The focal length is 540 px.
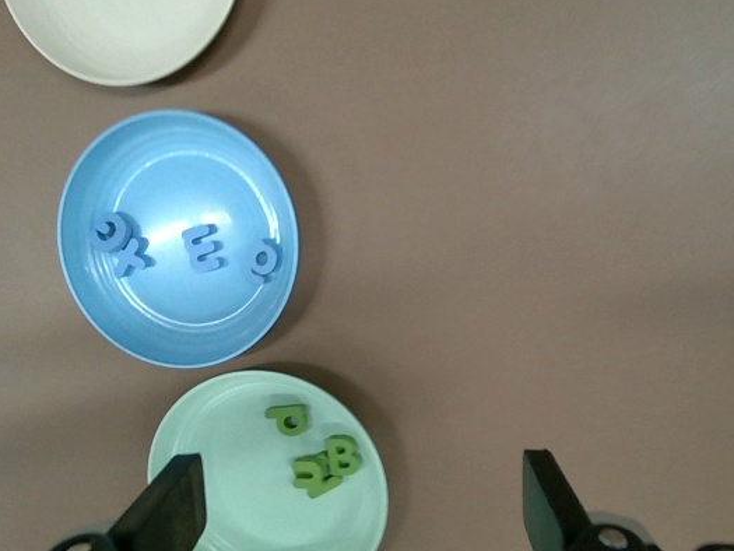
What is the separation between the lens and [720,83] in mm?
353

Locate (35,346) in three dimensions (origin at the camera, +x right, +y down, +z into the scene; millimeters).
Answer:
(-289, 62, 490)

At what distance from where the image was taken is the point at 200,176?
1.404 feet

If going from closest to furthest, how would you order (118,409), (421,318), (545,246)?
(545,246) → (421,318) → (118,409)

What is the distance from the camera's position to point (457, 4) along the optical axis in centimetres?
38.0

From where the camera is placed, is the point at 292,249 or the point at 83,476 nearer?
the point at 292,249

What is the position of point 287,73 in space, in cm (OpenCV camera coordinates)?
(-6.0, -15.4, 41.2)

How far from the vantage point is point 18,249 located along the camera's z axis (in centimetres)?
48.0

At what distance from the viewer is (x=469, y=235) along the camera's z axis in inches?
15.81

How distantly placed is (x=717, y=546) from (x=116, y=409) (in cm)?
48.1

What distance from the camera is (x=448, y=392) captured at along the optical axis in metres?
0.422

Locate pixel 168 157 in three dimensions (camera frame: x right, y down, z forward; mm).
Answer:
(-155, -92, 430)

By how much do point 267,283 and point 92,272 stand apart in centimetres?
14.3

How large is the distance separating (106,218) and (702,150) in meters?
0.450

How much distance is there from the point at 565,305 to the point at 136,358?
35.5cm

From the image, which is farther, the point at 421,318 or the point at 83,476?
the point at 83,476

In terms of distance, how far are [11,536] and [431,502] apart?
1.292 ft

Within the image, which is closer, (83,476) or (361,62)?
(361,62)

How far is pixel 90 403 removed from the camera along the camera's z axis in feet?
1.600

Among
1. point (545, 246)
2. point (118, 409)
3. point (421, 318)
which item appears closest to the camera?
point (545, 246)

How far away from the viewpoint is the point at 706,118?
14.08 inches

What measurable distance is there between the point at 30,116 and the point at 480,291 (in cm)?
39.5

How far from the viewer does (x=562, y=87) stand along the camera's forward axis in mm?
374
